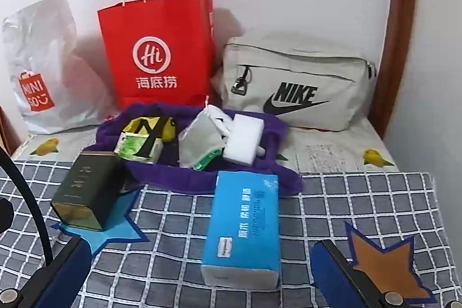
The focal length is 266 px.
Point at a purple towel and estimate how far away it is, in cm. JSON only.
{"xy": [208, 177], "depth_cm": 40.6}
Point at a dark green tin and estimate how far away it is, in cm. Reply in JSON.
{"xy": [87, 189], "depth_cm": 36.2}
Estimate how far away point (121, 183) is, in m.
0.44
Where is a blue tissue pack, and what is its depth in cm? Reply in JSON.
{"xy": [243, 229], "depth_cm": 30.1}
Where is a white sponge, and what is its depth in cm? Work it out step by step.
Position in the image: (241, 140)
Opposite edges: (228, 135), (259, 143)
Size in pixels = √((259 - 228)² + (143 - 135)²) = 32 px
Physical size ≈ 5.4 cm
Distance from the camera = focal length · physical size / size in pixels = 266 · 5.4 / 32 = 44.9 cm
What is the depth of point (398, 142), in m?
0.60
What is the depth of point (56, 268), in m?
0.08
